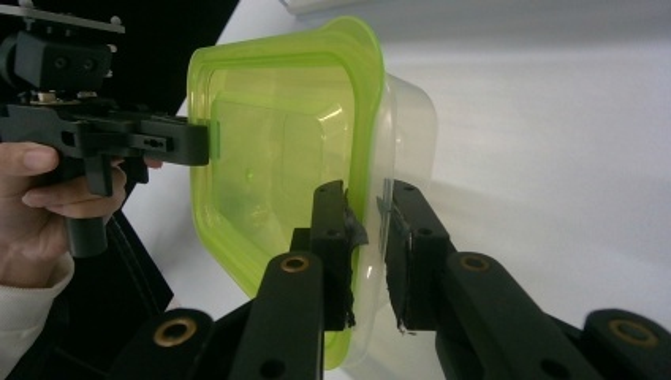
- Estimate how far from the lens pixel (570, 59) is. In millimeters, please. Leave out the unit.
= 165
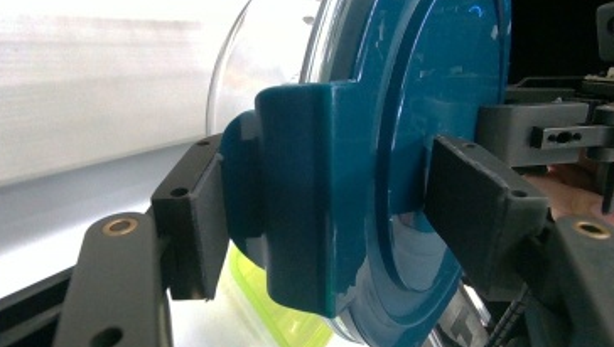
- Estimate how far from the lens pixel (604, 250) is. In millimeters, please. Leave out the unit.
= 65
